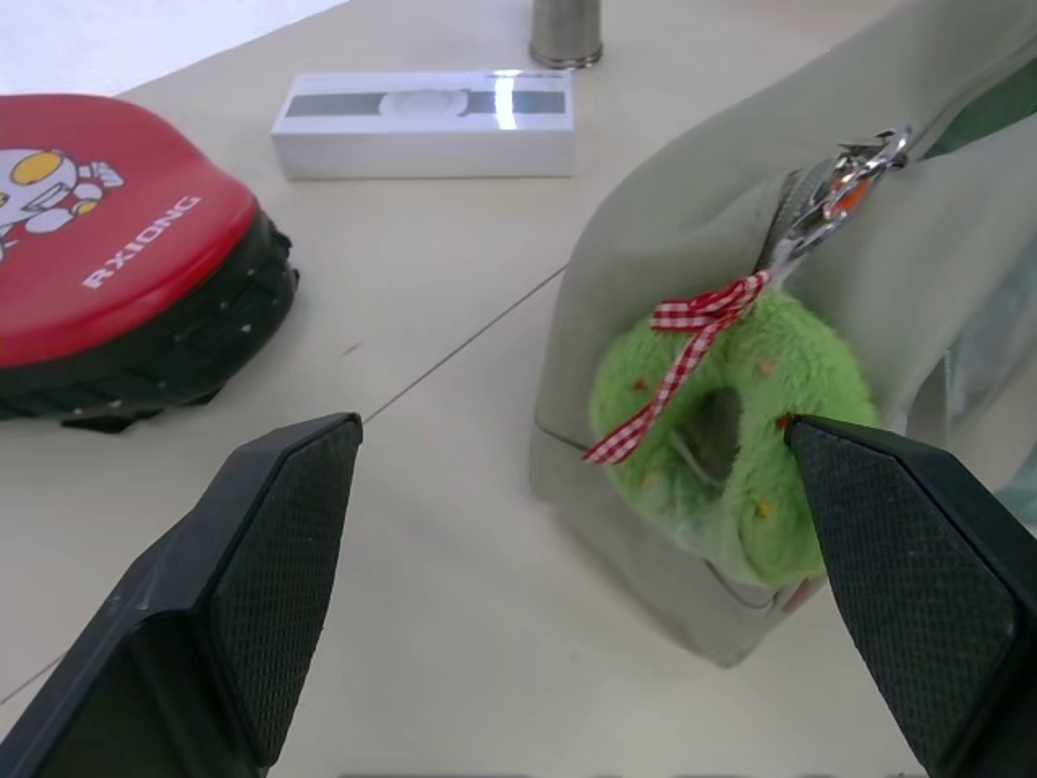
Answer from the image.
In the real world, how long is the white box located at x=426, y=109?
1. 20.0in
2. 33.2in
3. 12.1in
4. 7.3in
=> 4
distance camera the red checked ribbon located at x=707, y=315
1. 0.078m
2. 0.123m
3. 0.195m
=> 2
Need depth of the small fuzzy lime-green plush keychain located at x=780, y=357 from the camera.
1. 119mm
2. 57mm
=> 1
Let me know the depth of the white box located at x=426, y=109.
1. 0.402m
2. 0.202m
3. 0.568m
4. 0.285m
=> 1
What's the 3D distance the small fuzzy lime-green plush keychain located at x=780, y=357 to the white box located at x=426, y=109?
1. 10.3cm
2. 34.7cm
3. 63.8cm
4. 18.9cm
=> 2
